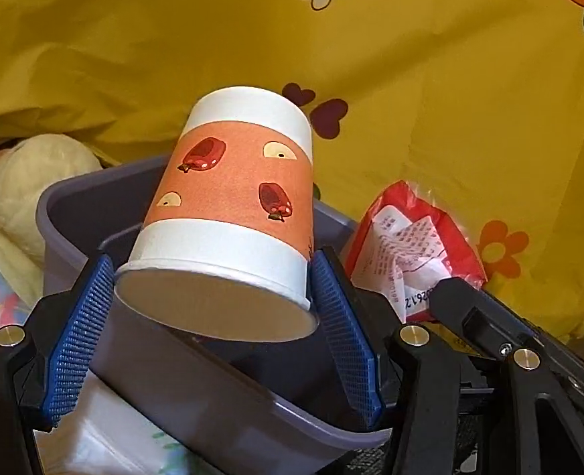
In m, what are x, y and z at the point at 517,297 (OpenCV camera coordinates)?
(0.275, 0.083, 0.439)

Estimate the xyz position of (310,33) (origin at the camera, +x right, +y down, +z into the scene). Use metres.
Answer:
(0.025, -0.207, 0.383)

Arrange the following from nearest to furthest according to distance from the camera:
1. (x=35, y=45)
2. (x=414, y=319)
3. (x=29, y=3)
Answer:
(x=414, y=319)
(x=29, y=3)
(x=35, y=45)

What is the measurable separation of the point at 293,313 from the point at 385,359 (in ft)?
0.129

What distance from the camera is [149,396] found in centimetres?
20.7

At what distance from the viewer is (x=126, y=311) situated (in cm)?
18.3

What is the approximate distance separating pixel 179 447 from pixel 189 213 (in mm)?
167

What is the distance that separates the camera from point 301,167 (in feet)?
0.454

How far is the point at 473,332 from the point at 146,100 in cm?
48.9

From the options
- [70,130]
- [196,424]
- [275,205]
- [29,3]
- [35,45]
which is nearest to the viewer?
[275,205]

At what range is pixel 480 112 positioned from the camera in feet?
1.255

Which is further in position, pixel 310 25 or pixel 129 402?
pixel 310 25

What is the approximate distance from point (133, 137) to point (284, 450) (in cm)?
45.0

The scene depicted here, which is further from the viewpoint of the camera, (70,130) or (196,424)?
(70,130)

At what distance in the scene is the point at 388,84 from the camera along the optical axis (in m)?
0.405

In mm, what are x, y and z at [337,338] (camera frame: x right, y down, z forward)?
(12, 25, 98)

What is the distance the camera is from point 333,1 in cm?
36.4

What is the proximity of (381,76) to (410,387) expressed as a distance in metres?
0.387

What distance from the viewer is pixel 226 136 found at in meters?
0.129

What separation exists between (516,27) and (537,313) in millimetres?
318

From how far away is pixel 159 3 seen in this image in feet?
1.371

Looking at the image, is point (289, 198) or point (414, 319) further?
point (414, 319)

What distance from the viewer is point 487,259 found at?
17.51 inches
